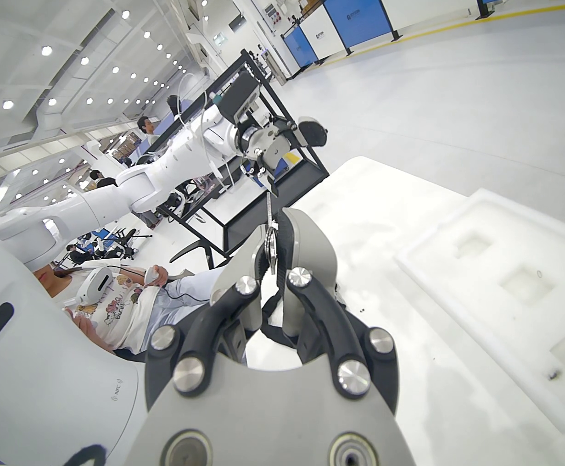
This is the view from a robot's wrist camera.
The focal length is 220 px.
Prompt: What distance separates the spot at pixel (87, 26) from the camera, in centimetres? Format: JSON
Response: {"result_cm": 310.9}

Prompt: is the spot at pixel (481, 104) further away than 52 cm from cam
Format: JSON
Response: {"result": true}

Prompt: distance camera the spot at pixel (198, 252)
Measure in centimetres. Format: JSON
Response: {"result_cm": 254.6}

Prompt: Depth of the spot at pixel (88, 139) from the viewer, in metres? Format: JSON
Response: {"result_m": 5.074}

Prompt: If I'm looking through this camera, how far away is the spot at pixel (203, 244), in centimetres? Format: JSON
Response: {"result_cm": 112.5}

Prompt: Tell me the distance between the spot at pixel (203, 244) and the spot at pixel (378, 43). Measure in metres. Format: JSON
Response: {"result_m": 4.217}

